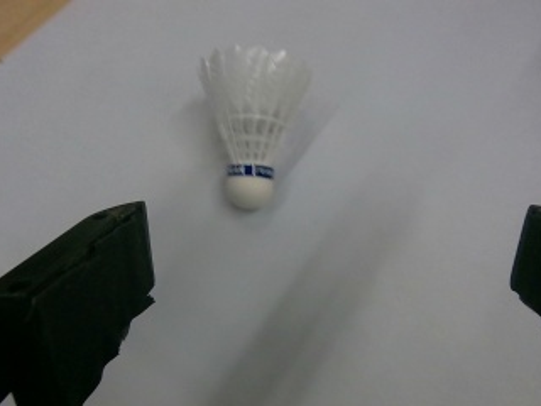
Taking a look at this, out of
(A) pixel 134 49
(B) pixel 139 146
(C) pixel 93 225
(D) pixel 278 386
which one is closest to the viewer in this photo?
(C) pixel 93 225

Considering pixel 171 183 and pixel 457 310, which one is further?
pixel 171 183

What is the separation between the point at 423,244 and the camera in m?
0.20

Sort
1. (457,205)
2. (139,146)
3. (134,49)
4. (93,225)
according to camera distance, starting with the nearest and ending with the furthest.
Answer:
(93,225) < (457,205) < (139,146) < (134,49)

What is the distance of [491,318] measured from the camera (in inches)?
7.39

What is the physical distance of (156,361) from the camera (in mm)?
190

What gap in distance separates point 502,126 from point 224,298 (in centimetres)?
20.3

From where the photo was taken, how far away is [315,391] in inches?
7.14

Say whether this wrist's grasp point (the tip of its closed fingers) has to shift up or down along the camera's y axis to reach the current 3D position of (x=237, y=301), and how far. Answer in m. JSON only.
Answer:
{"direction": "down", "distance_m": 0.045}

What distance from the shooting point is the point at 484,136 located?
0.22 m

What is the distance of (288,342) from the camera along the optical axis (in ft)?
0.62

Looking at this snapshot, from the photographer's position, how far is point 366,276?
0.651ft

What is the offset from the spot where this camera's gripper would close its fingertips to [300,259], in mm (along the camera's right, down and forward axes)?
(-1, 24, 91)

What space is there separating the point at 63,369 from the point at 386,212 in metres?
0.18

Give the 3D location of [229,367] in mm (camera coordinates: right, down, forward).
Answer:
(-21, 83, 187)

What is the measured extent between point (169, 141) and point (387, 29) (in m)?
0.17

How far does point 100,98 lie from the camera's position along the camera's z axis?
244mm

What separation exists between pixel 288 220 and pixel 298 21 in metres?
0.15

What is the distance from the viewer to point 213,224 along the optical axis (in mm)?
213

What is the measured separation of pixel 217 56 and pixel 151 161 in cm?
7.7

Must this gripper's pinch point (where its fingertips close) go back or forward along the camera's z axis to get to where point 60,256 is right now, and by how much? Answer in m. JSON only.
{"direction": "back", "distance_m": 0.044}

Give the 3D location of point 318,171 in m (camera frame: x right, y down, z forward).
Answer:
(0.029, -0.019, 0.220)

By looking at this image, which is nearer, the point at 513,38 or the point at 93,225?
the point at 93,225

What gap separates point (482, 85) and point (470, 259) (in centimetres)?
12.0

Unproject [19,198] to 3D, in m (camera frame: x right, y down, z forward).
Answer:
(-0.146, -0.002, 0.223)

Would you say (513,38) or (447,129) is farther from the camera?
(513,38)

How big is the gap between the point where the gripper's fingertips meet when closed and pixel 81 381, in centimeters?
7.3
